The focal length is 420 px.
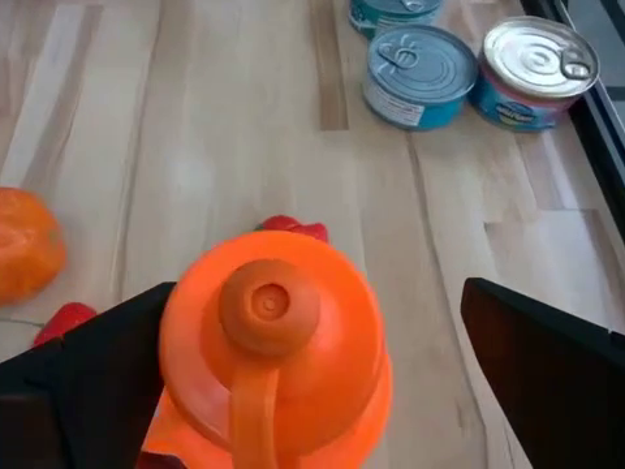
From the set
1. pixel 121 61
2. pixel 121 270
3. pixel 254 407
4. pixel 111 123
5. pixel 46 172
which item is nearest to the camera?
pixel 254 407

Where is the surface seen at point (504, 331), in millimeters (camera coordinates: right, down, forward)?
(41, 21, 92)

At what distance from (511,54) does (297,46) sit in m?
0.175

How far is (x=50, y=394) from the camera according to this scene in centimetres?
5.6

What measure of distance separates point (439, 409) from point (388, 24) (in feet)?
0.987

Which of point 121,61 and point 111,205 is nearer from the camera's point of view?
point 111,205

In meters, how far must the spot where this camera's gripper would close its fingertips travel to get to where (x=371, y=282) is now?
0.176

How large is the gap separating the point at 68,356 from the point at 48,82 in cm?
36.5

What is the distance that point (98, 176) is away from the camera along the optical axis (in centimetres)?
30.6

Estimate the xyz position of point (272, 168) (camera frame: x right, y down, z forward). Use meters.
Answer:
(-0.030, -0.049, 0.318)

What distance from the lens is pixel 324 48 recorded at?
1.240 feet

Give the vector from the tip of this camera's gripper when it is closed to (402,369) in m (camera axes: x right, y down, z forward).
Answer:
(0.049, 0.063, 0.149)

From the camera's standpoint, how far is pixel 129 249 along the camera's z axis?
282 mm

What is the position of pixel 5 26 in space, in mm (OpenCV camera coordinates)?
(-281, -191, 371)

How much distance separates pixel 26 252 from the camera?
226 mm

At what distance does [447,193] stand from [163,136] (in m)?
0.220

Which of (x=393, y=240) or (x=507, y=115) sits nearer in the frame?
(x=393, y=240)

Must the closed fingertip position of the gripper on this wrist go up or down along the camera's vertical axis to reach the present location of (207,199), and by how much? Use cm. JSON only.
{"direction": "up", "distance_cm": 4.3}

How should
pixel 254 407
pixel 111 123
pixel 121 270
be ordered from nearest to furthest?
pixel 254 407 < pixel 121 270 < pixel 111 123

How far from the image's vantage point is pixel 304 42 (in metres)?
0.380

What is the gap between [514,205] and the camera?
0.315 m

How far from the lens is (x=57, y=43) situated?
365 mm

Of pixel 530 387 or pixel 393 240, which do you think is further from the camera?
pixel 393 240

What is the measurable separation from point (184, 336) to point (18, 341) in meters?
0.232

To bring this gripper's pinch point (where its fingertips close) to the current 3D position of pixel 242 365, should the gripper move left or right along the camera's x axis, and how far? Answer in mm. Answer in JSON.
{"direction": "left", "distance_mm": 18}

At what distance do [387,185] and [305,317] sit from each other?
0.823 feet

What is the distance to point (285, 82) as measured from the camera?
1.172ft
